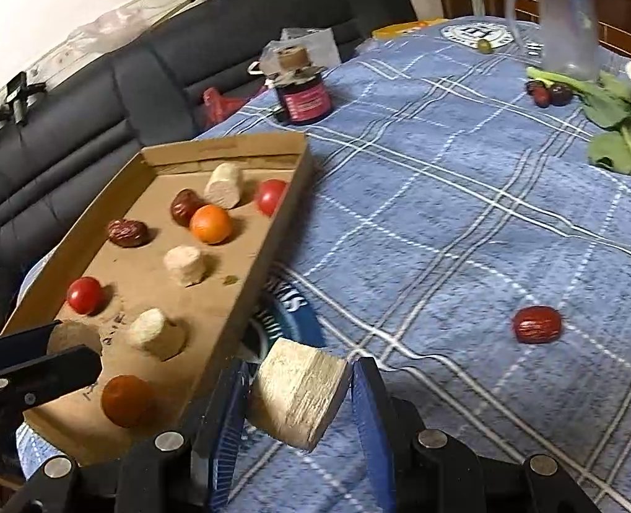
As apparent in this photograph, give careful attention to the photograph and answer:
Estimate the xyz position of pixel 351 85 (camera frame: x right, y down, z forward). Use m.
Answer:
(0.047, -0.218, 0.450)

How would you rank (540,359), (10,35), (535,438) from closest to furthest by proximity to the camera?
(535,438), (540,359), (10,35)

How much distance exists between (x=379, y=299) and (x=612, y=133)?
305mm

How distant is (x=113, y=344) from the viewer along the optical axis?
250mm

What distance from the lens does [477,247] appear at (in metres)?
0.236

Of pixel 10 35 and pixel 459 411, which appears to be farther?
pixel 10 35

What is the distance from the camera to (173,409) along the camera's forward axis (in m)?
0.208

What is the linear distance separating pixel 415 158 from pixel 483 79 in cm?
18.9

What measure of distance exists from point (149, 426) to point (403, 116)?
0.367m

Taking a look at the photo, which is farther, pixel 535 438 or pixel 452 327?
pixel 452 327

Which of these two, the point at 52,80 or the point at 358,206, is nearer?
the point at 358,206

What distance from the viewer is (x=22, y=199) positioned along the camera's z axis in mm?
983

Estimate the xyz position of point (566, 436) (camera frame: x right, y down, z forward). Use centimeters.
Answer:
(12.9, 8.9, 14.6)

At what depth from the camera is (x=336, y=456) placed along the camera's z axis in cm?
17.1

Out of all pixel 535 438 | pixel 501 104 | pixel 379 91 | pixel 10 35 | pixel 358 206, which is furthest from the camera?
pixel 10 35

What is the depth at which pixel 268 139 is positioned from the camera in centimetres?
33.9

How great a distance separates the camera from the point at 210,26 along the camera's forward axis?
3.334 feet

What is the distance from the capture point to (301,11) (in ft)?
3.516

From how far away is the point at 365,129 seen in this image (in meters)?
0.375

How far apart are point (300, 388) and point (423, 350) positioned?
0.374 feet

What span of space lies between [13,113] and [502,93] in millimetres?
1378

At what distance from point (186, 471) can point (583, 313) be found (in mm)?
218

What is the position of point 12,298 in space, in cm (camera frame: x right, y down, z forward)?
(-99.5, 12.8, 96.0)
